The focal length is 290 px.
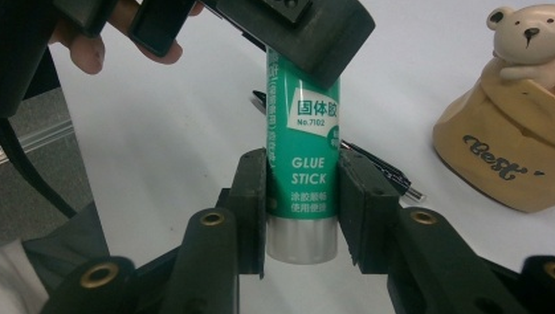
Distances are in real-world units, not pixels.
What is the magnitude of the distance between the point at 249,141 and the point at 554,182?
17.8cm

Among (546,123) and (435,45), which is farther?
(435,45)

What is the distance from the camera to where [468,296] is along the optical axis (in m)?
0.046

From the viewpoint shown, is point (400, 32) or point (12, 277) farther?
point (400, 32)

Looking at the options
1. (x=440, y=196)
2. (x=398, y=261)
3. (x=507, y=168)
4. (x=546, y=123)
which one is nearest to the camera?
(x=398, y=261)

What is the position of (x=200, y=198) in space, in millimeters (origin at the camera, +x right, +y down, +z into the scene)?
(-51, 27, 192)

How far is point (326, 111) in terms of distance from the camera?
8.2 cm

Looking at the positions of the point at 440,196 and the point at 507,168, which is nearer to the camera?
the point at 507,168

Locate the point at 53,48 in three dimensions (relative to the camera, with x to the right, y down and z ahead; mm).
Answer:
(-241, -117, 305)

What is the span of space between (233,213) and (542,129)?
0.149 metres

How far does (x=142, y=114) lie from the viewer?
0.240 metres

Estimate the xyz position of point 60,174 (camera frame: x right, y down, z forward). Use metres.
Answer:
(-0.761, 0.060, 0.993)

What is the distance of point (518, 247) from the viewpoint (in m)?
0.162

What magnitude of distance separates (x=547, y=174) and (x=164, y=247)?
8.29 inches

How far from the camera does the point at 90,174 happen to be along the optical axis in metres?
0.209

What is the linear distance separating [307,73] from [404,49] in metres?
0.234

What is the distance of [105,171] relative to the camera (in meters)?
0.209

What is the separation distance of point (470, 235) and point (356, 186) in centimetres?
13.6

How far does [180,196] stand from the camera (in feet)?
0.635

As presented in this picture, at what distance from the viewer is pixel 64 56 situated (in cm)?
29.4

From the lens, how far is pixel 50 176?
3.247 feet

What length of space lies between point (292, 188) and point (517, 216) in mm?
168

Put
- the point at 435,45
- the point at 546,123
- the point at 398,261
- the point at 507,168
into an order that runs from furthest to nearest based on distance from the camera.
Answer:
the point at 435,45
the point at 507,168
the point at 546,123
the point at 398,261
